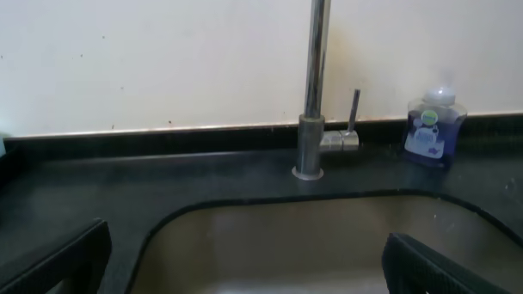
Prompt: Seen from behind a backlit sign showing this photo, does the soap bottle at (433,126) appear to the right or left of the faucet at (316,80)?
Response: Left.

Prompt: With the camera turning rightward, would whatever is at the centre of the current view leave the shot earlier or later than the soap bottle at (433,126)?
Response: Earlier.

Prompt: Reading the picture downward from its upper edge, which comes last, the faucet at (316,80) or the soap bottle at (433,126)?
Response: The soap bottle.

